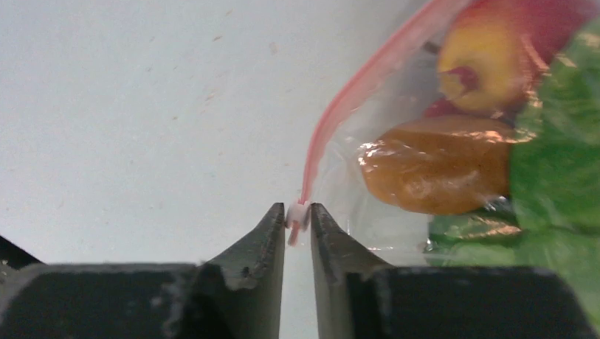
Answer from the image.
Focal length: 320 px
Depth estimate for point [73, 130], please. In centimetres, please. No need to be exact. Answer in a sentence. In this image, the depth of point [73, 130] is roughly 22 cm.
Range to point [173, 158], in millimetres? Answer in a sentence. Point [173, 158] lies at roughly 235 mm from the camera.
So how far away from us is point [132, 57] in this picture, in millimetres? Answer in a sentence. Point [132, 57] lies at roughly 211 mm from the camera.
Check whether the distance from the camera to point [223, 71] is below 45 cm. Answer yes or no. Yes
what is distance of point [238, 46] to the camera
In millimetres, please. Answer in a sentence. In camera coordinates, point [238, 46] has a depth of 218 mm.
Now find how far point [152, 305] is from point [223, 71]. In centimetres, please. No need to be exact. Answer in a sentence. Measured point to point, point [223, 71] and point [152, 305] are 21 cm apart.
